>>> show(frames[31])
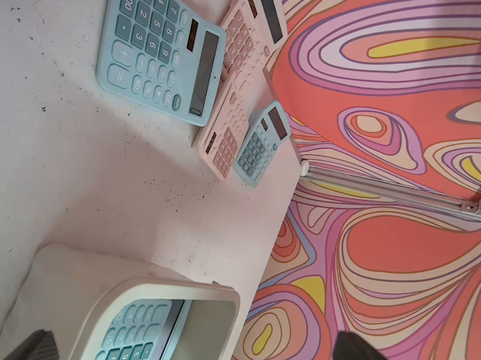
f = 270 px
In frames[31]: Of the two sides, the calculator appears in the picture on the left.
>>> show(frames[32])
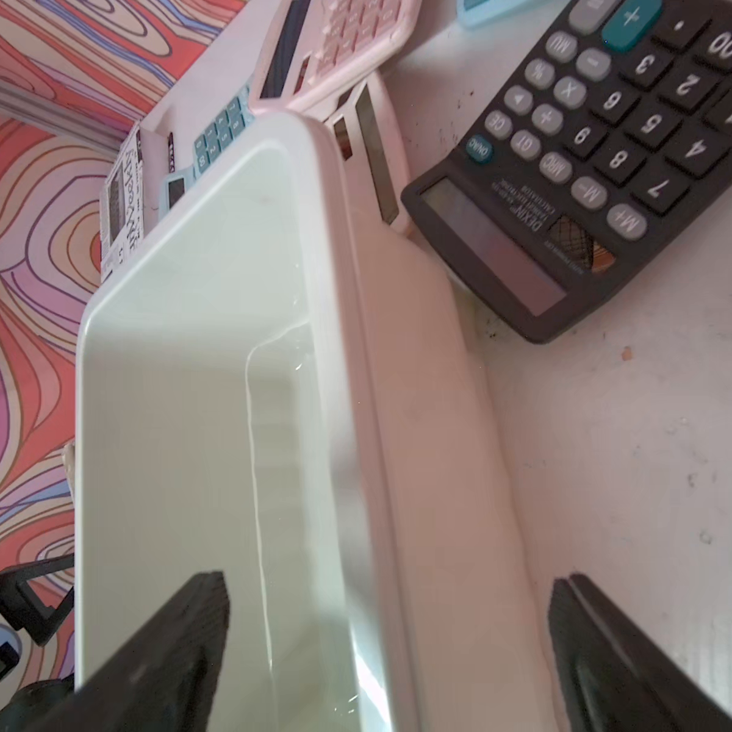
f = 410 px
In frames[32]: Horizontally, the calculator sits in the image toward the right.
